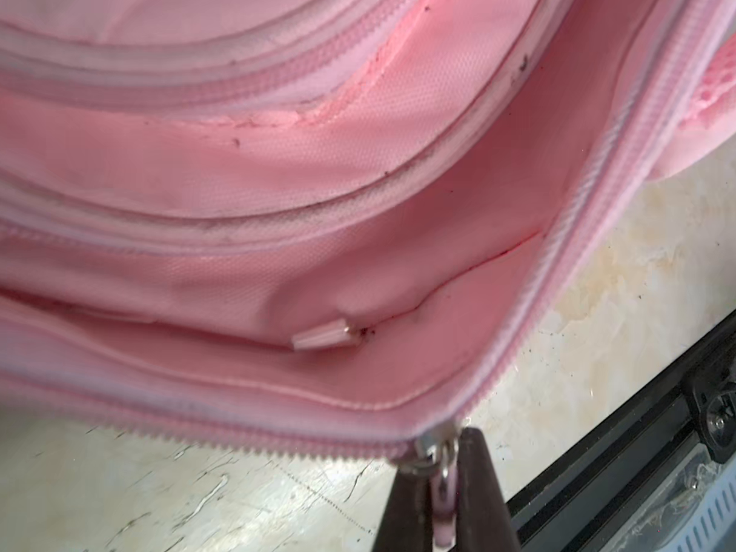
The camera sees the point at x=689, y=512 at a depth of 12 in.
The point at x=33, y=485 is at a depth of 8 in.
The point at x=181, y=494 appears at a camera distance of 9 in.
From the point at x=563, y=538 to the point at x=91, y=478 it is 11 in.
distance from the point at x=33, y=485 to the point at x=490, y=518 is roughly 8 in
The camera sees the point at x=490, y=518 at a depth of 3 in.
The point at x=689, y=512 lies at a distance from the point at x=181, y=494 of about 14 in.
